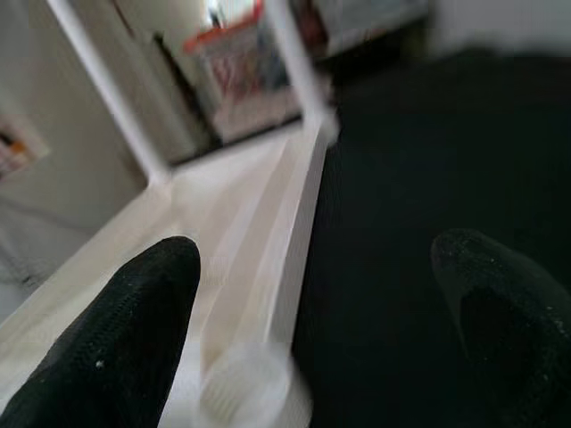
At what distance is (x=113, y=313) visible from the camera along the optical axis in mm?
65

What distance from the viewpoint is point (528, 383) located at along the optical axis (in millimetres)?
65

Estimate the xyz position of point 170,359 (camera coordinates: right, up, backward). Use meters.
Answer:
(-0.024, -0.032, -0.077)

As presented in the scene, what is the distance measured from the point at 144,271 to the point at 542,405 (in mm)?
78

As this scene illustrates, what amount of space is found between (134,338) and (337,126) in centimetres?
53.4

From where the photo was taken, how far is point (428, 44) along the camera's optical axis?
2.749ft

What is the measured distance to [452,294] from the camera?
8.8 cm

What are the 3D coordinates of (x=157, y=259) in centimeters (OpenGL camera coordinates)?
(-2.9, -1.1, -8.2)

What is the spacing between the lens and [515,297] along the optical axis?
0.216 ft

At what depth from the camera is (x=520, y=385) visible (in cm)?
6.7

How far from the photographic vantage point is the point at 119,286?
0.232 ft

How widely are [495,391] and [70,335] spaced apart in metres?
0.081

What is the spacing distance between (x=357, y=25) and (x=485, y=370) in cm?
101.7

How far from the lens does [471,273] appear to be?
8.0cm

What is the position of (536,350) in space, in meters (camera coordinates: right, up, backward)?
(0.044, -0.024, -0.062)

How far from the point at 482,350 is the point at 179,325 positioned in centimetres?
6.6

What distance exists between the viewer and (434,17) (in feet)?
2.698

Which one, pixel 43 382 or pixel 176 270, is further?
pixel 176 270

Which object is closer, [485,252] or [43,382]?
[43,382]

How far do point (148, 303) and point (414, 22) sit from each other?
1.023 m

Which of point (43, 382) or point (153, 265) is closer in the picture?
point (43, 382)
